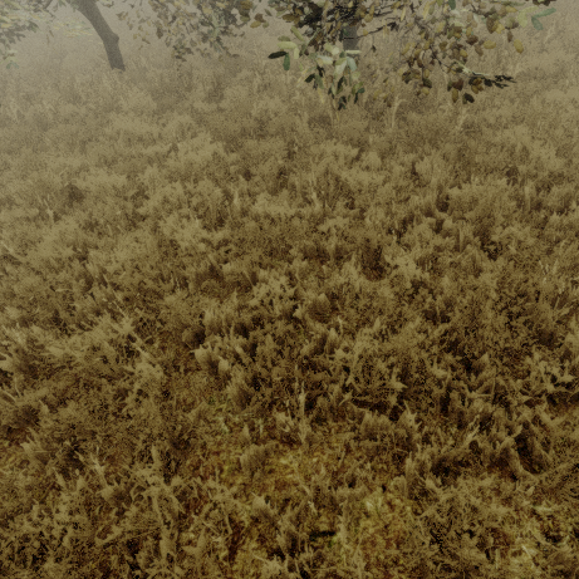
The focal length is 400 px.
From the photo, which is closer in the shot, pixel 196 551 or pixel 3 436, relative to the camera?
pixel 196 551

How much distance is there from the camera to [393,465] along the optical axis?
3.01 meters

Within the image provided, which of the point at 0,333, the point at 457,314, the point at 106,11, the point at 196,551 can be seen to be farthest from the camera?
the point at 106,11

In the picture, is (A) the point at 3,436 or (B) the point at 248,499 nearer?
(B) the point at 248,499

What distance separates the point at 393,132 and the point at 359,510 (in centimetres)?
581

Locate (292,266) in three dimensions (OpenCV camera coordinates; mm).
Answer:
(37, -262, 4423)

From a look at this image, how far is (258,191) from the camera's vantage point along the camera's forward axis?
567 cm

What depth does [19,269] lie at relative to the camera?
493 centimetres

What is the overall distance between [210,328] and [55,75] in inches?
453

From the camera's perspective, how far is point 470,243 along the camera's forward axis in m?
4.37

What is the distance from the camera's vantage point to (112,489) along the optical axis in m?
2.99

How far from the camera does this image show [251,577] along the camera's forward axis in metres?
2.67

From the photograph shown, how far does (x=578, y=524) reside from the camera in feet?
8.48

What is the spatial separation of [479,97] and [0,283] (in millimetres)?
7459

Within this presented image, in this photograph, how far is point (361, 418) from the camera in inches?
130

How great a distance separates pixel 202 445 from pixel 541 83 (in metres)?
8.52

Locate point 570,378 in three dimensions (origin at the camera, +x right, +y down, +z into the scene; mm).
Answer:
(2126, 665, 2971)

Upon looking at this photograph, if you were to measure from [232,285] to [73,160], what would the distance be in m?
4.44

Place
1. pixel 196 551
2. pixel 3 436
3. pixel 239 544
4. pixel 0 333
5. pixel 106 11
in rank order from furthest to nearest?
pixel 106 11 → pixel 0 333 → pixel 3 436 → pixel 239 544 → pixel 196 551

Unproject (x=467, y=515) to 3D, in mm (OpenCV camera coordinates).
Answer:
(1090, 1364, 2484)

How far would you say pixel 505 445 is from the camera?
275 centimetres

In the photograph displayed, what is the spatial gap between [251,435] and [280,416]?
337 millimetres
